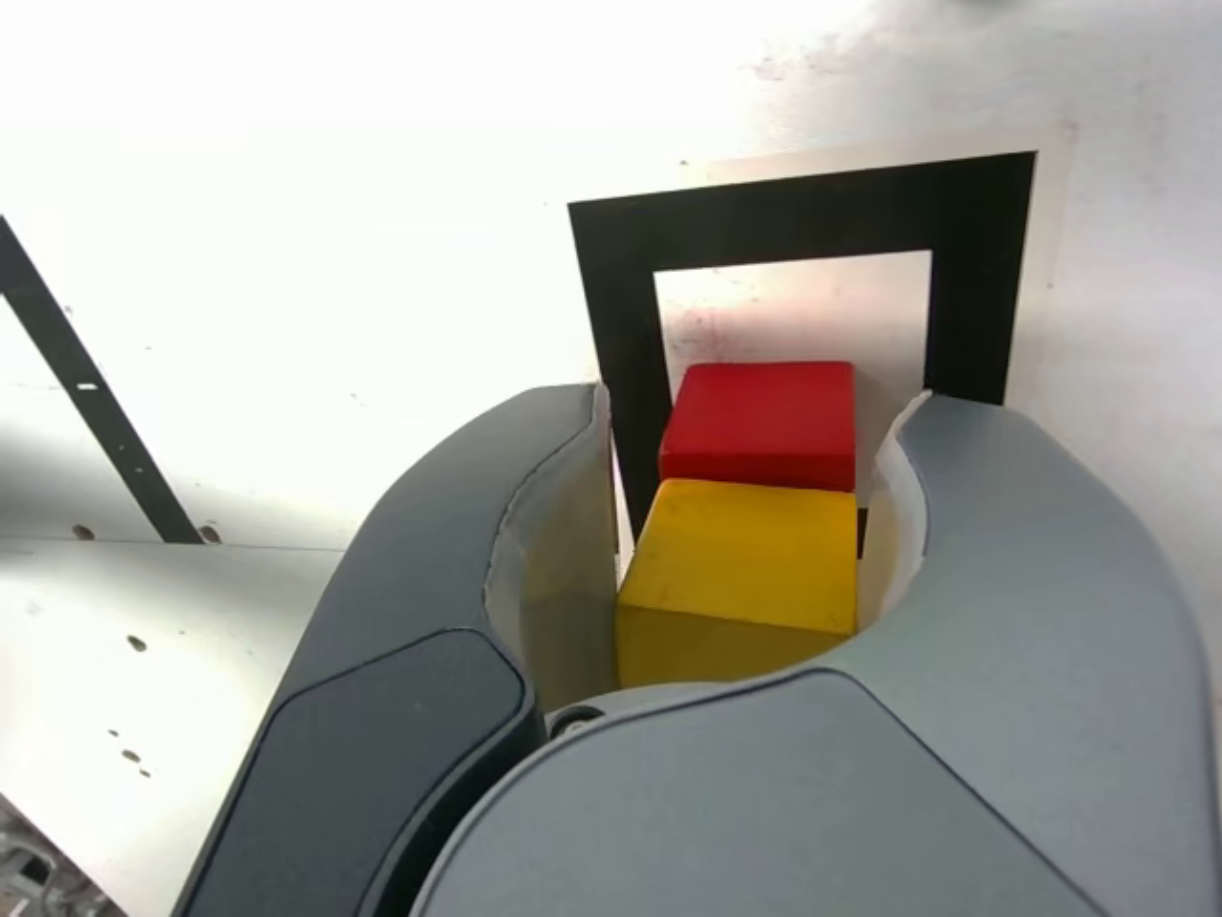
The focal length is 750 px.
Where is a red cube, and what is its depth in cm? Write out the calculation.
Position in the image: (762, 426)
Opposite edges: (667, 426), (854, 426)
Size in the image = 854 - 667 = 187 px
Real size ≈ 4.0 cm
Distance = focal length × real size / size in the image = 750 × 4.0 / 187 = 16.0 cm
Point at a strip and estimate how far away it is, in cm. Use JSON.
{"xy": [77, 390], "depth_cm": 24.9}
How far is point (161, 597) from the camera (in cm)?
31.0
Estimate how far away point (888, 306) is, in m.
0.168
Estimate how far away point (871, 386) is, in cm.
18.1
